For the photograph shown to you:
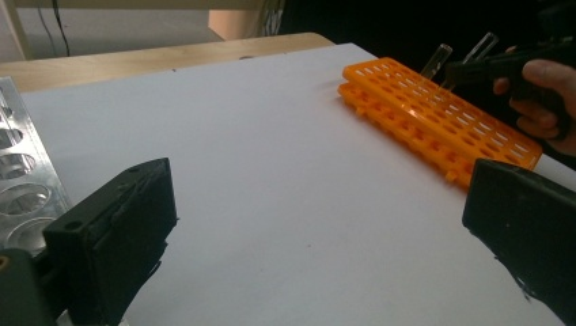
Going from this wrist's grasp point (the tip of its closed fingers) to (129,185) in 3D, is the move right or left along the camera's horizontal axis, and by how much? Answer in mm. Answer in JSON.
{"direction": "left", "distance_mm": 48}

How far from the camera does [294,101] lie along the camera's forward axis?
0.396 m

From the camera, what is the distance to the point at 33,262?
2.14 inches

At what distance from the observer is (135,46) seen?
1.766 meters

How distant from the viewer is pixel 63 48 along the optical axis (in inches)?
51.57

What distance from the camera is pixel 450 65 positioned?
35.5cm

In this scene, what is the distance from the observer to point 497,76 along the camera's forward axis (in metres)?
0.333

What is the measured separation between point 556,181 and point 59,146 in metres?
0.584

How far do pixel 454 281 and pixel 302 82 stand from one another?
318 mm

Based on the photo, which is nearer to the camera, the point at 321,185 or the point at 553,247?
the point at 553,247

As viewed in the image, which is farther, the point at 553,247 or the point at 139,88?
the point at 139,88

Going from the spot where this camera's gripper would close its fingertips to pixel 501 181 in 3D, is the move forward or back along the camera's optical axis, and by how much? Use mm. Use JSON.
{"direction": "back", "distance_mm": 33}

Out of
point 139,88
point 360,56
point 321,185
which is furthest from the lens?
point 360,56

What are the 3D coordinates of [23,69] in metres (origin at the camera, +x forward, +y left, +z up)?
(0.342, 0.309, 0.109)

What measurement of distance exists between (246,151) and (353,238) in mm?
134

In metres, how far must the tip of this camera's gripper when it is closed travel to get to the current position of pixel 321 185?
0.183

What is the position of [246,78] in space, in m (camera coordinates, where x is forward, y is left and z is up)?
(0.412, 0.057, 0.119)

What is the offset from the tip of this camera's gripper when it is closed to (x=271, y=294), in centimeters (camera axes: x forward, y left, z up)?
(9.0, 2.1, -8.8)

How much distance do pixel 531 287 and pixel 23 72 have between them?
47.3cm

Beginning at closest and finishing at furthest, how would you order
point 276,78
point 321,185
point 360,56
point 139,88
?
1. point 321,185
2. point 139,88
3. point 276,78
4. point 360,56

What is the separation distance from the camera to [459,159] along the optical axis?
0.336 meters

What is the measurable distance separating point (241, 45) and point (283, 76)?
15.0 cm

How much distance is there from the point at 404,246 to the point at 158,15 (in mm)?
2477

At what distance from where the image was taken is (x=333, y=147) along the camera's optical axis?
13.50 inches

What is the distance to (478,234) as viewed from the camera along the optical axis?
86 millimetres

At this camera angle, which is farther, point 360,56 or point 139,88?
point 360,56

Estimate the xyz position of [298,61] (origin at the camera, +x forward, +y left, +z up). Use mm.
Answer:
(492, -17, 169)
